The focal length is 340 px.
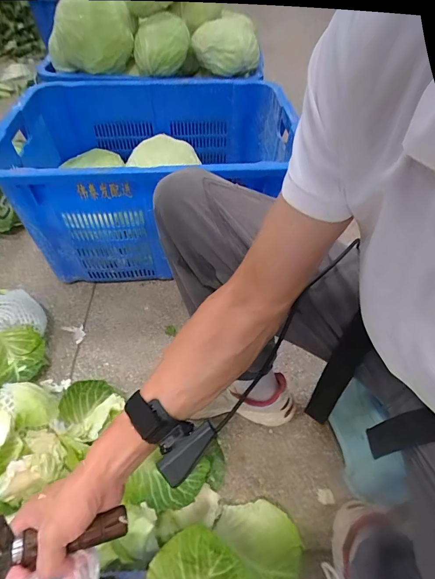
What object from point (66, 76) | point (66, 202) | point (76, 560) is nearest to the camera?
point (76, 560)

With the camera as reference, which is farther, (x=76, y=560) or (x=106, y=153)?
(x=106, y=153)

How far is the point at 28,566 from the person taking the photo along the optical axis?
323 mm

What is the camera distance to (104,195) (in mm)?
704

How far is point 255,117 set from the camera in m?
1.01

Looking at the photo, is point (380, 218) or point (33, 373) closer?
point (380, 218)

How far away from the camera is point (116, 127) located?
99.4cm

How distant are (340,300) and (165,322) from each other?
533 mm

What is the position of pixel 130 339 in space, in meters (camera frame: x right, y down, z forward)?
(-0.209, 0.120, 0.827)

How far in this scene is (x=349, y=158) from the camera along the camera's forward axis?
24.4cm

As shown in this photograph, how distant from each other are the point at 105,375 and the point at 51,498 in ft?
1.44

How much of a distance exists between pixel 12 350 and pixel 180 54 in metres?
0.88

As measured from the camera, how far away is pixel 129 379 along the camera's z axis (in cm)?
76.3

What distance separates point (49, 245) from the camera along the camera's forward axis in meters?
0.81

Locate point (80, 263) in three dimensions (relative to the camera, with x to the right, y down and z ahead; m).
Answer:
(-0.344, -0.064, 0.866)

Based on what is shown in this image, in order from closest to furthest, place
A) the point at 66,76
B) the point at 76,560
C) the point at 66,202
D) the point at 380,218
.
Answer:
the point at 380,218 → the point at 76,560 → the point at 66,202 → the point at 66,76

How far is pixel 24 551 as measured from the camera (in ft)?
1.07

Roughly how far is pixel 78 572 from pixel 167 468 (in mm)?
121

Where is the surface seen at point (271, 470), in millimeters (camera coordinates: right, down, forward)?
(102, 345, 656)

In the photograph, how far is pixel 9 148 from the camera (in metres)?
0.77

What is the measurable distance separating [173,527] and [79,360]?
0.40 meters

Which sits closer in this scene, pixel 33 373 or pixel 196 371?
pixel 196 371

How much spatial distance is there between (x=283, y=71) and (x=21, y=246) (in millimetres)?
1146
